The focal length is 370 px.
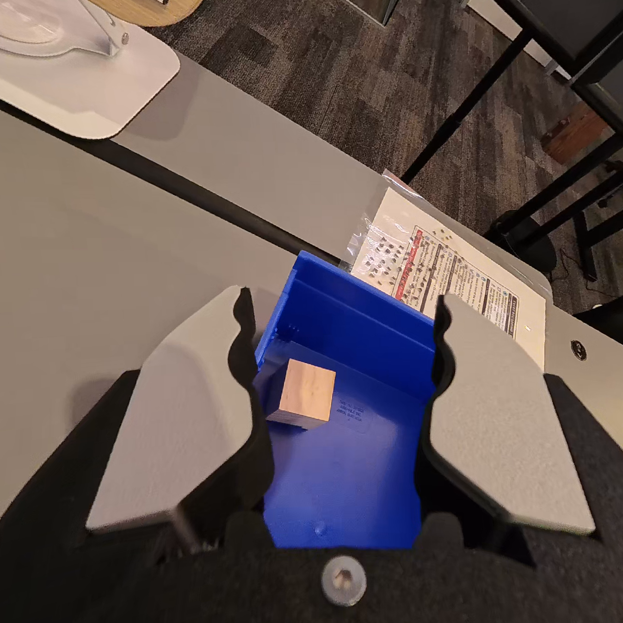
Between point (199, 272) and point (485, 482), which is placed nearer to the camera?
point (485, 482)

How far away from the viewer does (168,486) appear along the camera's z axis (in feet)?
0.21

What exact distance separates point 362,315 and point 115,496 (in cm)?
22.6

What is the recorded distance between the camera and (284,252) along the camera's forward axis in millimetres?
368

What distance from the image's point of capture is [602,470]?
0.06m

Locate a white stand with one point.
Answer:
(37, 70)

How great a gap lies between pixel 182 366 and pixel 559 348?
0.59 meters

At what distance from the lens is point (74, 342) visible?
27.0cm

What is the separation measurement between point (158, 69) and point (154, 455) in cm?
44.1

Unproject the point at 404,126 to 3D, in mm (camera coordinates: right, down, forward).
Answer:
(481, -939, 1882)

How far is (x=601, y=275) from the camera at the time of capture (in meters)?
2.04

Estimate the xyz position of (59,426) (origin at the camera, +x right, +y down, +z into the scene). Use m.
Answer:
(-0.155, 0.072, 0.247)

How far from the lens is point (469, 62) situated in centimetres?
256.0

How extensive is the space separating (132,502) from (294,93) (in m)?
1.85

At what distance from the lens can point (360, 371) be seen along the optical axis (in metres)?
0.34

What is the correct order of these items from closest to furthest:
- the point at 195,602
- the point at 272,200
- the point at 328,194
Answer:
the point at 195,602 → the point at 272,200 → the point at 328,194

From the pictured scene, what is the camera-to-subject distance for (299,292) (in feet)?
0.89

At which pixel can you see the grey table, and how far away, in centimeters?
[46,262], 28.6 centimeters

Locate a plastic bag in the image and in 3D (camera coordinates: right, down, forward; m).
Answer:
(455, 276), at (0.182, -0.043, 0.452)
